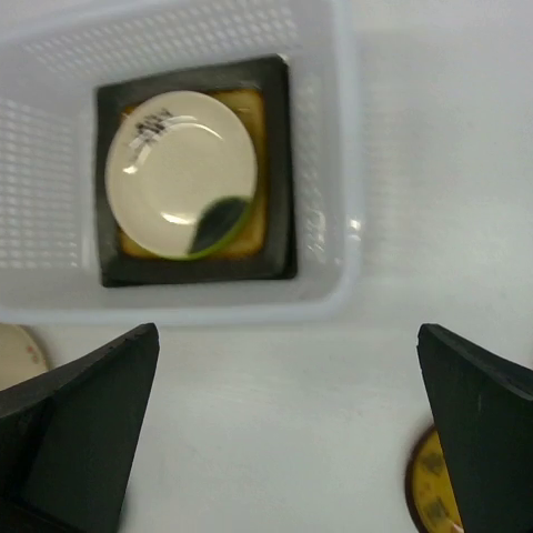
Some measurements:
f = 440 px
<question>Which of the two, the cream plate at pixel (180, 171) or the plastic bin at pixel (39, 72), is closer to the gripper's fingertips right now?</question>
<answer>the cream plate</answer>
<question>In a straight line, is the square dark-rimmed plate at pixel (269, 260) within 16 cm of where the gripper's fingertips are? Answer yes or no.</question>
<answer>no</answer>
